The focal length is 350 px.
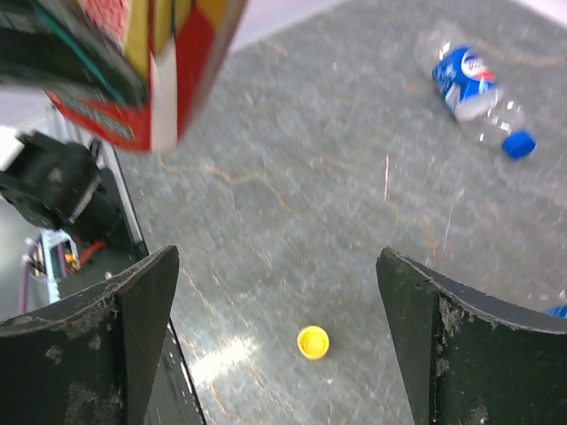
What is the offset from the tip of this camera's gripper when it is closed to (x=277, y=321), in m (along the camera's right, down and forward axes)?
(-0.002, 0.099, 0.223)

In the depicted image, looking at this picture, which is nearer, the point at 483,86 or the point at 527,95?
the point at 483,86

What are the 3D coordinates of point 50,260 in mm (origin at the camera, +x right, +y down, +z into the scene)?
(-307, 62, 455)

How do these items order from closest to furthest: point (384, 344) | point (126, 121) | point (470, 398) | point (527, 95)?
1. point (470, 398)
2. point (126, 121)
3. point (384, 344)
4. point (527, 95)

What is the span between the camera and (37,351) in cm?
6.3

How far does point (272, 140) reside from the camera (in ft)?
1.648

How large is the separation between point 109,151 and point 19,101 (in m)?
0.214

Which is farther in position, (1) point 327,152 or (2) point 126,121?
(1) point 327,152

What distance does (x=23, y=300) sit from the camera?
1.396ft

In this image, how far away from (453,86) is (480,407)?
0.466 metres

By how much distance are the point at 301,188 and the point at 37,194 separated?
0.289 meters

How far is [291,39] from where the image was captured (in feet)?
2.018

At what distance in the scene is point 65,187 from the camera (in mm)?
347

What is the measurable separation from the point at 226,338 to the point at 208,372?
1.46 inches

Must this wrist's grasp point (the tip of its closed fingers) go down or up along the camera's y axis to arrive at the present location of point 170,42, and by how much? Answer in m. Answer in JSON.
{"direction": "up", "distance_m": 0.078}

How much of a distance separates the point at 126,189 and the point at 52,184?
157 mm

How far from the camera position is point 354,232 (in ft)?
1.349

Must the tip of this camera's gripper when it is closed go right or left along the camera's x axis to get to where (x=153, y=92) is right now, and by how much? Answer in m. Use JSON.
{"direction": "left", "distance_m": 0.048}

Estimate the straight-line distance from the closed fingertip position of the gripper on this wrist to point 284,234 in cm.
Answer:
27.5

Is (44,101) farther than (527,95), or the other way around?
(44,101)

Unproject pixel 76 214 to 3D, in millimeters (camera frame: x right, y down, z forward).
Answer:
(-224, 1, 376)

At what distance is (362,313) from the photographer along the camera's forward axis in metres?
0.364

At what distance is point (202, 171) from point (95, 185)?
147 mm

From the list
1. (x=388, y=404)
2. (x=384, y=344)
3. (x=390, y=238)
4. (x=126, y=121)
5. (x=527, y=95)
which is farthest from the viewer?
(x=527, y=95)

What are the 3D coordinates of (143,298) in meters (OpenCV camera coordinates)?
(-0.045, 0.027, 0.111)

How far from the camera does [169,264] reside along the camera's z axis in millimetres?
138

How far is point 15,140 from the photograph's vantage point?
0.337 m
